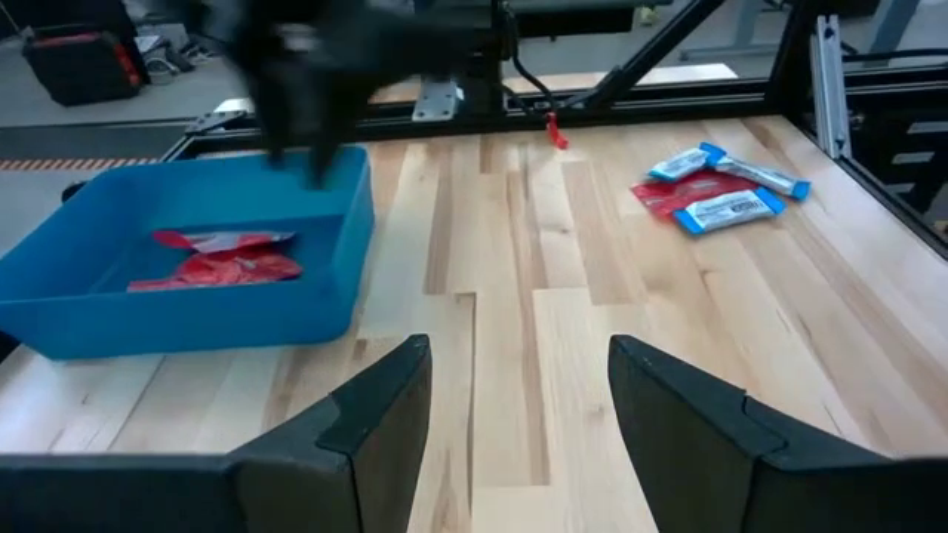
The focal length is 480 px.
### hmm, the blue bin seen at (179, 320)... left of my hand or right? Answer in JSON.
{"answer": "left"}

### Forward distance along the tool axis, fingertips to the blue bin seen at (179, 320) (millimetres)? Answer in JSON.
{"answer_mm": 196}

